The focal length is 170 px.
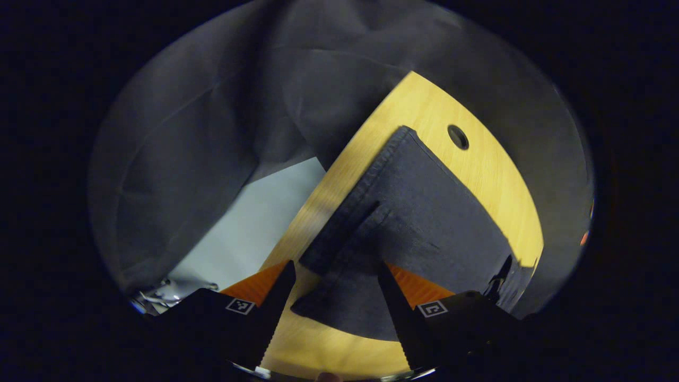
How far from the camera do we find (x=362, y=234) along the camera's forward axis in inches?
6.52

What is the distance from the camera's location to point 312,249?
0.515 feet

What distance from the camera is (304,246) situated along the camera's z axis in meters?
0.159

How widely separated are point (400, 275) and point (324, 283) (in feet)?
0.241

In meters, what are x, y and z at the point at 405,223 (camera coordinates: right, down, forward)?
(0.074, 0.036, 0.180)

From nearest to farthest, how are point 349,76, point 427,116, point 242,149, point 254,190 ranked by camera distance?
point 427,116 < point 349,76 < point 242,149 < point 254,190

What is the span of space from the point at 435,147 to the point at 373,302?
0.256m

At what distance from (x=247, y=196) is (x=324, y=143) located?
0.503 m

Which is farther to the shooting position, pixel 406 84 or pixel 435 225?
pixel 406 84

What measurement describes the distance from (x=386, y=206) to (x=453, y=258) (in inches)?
5.64

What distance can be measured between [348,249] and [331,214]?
4.3 cm

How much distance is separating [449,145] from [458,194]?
9.8 cm

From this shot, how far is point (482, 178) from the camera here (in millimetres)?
243

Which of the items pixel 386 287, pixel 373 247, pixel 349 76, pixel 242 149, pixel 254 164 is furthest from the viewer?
pixel 254 164

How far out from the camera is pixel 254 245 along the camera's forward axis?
760 mm

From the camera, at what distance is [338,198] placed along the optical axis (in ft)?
0.568

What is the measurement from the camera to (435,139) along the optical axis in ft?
0.747

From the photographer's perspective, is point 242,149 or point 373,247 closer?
point 373,247

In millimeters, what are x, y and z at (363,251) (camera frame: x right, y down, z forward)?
(24, 64, 162)

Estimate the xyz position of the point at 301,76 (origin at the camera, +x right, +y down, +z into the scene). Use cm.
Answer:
(-11.2, -39.6, 37.0)

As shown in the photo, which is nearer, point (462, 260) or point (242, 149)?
point (462, 260)

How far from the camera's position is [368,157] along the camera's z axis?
19.1cm

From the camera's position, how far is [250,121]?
44.0cm
